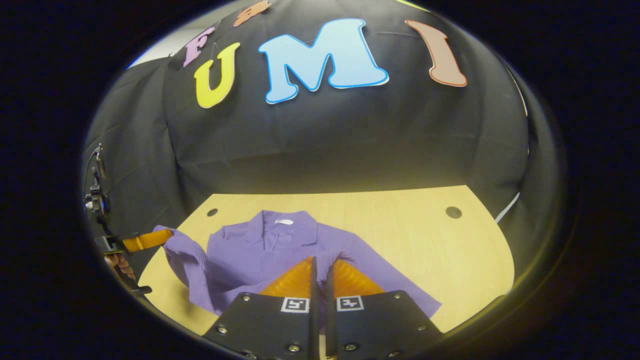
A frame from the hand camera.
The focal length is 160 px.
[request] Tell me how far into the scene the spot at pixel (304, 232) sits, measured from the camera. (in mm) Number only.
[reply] 380
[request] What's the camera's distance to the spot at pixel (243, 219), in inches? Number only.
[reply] 18.7
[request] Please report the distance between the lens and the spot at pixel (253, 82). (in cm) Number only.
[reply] 38.4
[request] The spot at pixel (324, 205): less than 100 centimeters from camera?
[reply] yes
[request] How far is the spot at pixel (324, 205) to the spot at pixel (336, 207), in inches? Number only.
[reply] 1.5
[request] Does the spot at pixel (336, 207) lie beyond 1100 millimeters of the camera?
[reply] no
